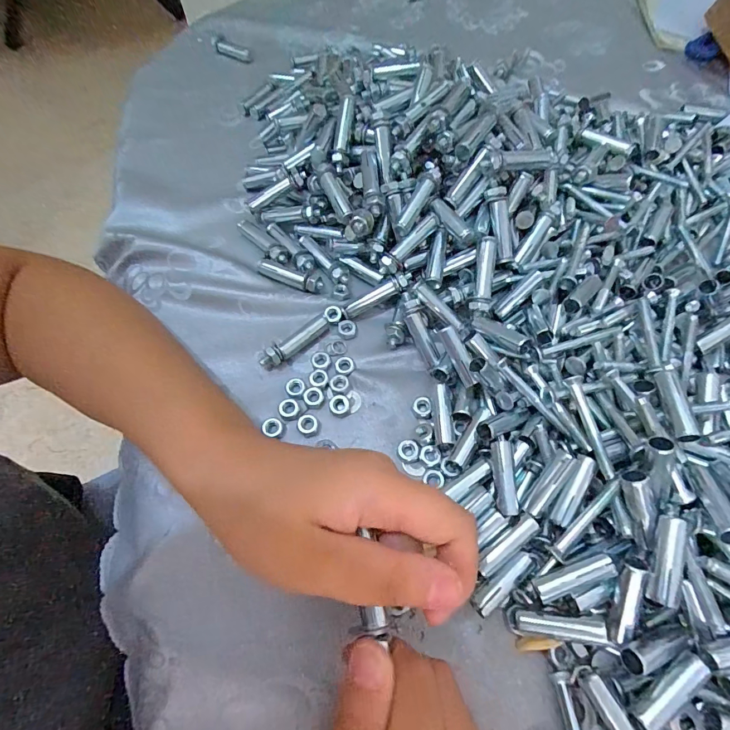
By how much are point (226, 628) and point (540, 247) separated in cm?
30.5

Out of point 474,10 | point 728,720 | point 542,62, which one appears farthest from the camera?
point 474,10

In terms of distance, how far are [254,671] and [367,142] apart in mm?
343

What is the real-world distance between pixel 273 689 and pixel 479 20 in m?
0.714

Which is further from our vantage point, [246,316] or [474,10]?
[474,10]

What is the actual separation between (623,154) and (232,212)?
316 millimetres

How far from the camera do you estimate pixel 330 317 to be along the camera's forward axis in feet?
0.952

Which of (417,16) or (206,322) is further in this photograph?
(417,16)

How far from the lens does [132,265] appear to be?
314 mm

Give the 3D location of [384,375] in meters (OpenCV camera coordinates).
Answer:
(0.013, 0.007, 0.273)

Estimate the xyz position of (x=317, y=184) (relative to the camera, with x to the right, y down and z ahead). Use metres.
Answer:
(-0.036, -0.140, 0.309)

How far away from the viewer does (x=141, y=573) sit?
0.225 metres

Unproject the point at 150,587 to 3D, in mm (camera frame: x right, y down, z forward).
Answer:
(-118, 122, 219)

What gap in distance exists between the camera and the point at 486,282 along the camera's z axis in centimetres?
27.9

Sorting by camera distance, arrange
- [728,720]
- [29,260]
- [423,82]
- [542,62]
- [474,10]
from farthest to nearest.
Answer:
[474,10], [542,62], [423,82], [29,260], [728,720]

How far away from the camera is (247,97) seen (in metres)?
0.393

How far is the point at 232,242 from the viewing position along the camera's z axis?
326 mm

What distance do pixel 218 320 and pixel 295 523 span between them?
0.612 feet

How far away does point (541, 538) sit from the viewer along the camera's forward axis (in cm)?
21.0

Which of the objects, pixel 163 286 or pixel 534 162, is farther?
pixel 163 286

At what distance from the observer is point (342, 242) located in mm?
299

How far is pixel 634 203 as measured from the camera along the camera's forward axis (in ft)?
1.000

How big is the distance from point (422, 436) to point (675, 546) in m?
0.131
